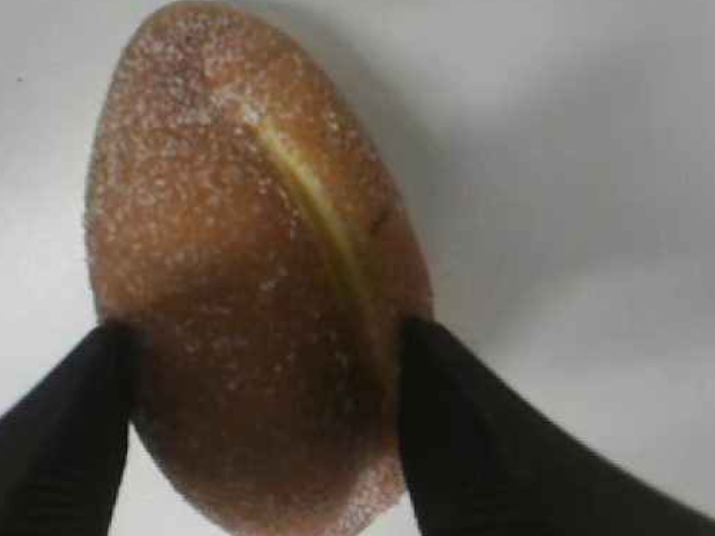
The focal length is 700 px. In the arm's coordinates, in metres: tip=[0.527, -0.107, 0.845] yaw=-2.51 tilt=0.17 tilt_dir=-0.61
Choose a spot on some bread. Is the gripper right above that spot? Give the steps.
Bread: at (255, 269)
Where the gripper would land: (263, 374)
Offset right in the picture ≈ -0.002 m
Offset up in the picture ≈ 0.021 m
Picture right, in the arm's axes = (cos(yaw), sin(yaw)) = (cos(-2.51), sin(-2.51)) = (-0.807, -0.590)
Picture up, in the arm's axes = (-sin(yaw), cos(yaw)) = (0.590, -0.807)
Move = offset right × picture right + offset up × picture up = -0.002 × (-0.807, -0.590) + 0.021 × (0.590, -0.807) = (0.014, -0.016) m
New position = tip + move = (0.527, -0.107) + (0.014, -0.016) = (0.541, -0.123) m
Distance to move = √(0.014² + (-0.016)²) = 0.021 m
Lined up (within 0.02 m)? 0.021 ≥ 0.02, so no
